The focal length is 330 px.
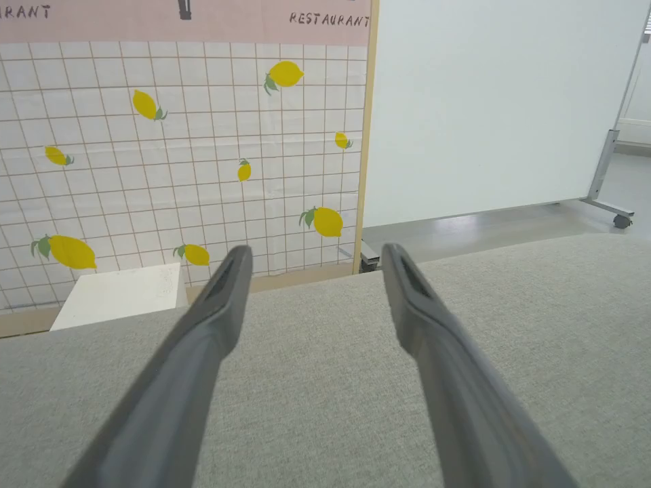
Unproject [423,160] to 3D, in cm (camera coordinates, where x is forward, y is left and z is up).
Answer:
(109.2, -31.7, 27.6)

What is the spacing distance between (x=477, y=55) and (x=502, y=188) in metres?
0.50

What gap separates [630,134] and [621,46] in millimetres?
1853

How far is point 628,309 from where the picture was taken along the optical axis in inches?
12.56

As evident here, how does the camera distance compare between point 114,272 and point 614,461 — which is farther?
point 114,272

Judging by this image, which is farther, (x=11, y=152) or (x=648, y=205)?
(x=648, y=205)

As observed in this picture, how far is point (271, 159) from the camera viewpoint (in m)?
0.74

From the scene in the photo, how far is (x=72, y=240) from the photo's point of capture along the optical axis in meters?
0.67

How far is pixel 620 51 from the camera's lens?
3.828ft

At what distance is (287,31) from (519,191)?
3.552ft

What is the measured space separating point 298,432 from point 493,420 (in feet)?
0.52

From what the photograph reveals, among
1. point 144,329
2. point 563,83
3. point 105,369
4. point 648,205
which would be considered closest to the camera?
point 105,369

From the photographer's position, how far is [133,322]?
0.955 ft

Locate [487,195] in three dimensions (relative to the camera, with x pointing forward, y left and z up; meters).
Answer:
(1.260, -0.598, 0.183)

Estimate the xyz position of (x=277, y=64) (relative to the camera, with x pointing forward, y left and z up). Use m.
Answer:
(0.655, 0.100, 0.368)

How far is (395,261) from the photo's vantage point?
0.354ft

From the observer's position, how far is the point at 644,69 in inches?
93.76

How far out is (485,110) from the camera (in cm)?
108.7

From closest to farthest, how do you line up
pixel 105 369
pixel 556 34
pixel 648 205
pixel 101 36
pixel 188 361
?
pixel 188 361 → pixel 105 369 → pixel 101 36 → pixel 556 34 → pixel 648 205

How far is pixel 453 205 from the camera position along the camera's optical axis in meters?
1.22

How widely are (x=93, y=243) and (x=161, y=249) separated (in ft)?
0.46

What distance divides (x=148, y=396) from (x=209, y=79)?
693 millimetres

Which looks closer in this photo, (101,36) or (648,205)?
(101,36)
